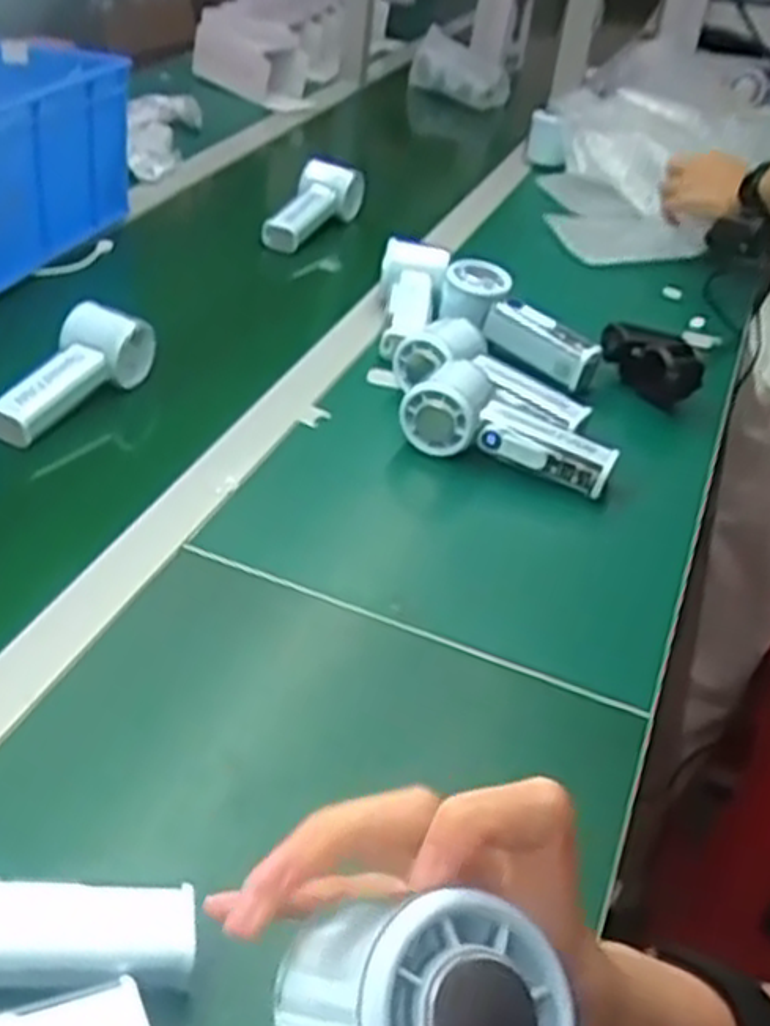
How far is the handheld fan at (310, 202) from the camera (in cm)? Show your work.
Edges: (348, 166), (284, 254)
Real span ≈ 11.8 cm
Apparent span = √((348 - 284)² + (254 - 166)²) = 109 px
Focal length ≈ 1030 px
Distance from the camera = focal length · real span / apparent span = 1030 · 11.8 / 109 = 111.5 cm
